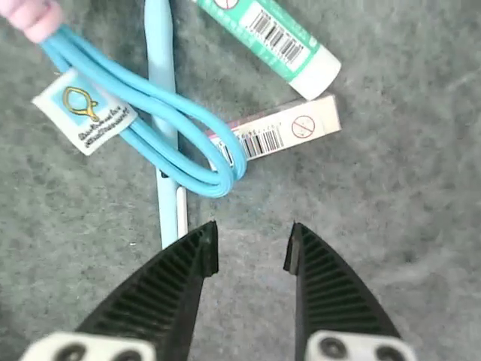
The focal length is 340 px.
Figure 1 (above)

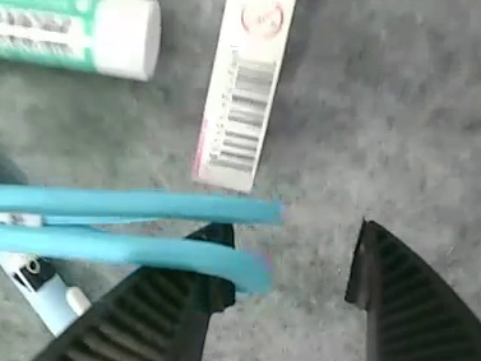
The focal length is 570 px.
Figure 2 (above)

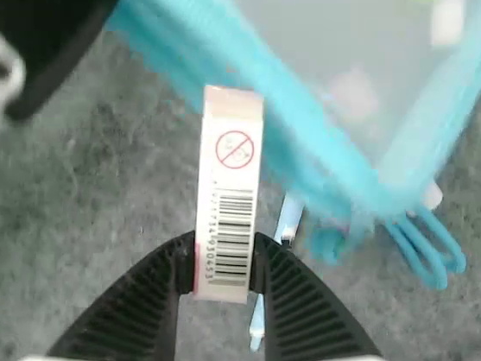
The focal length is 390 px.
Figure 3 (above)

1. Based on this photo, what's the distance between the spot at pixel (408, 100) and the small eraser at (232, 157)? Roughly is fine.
~0.13 m
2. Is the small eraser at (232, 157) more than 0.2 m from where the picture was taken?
no
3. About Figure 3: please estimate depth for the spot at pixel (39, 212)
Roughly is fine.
~0.21 m
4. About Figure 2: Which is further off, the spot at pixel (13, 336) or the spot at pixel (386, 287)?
the spot at pixel (13, 336)
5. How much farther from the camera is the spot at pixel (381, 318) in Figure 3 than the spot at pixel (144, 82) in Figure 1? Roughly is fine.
0.10 m
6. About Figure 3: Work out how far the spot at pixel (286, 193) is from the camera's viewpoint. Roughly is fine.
~0.21 m
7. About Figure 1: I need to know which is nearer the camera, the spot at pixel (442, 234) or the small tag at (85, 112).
the small tag at (85, 112)
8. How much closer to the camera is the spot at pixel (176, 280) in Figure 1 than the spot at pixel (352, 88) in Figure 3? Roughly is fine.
0.10 m
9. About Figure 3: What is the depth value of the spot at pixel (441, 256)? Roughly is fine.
~0.22 m
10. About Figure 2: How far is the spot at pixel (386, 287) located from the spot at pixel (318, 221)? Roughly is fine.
~0.06 m
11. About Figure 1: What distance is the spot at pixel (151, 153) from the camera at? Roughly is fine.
~0.15 m
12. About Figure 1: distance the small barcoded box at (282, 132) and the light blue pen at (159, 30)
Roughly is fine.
~0.06 m
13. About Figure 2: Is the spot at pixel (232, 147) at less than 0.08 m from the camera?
no
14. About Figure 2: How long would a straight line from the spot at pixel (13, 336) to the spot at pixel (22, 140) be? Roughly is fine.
~0.06 m
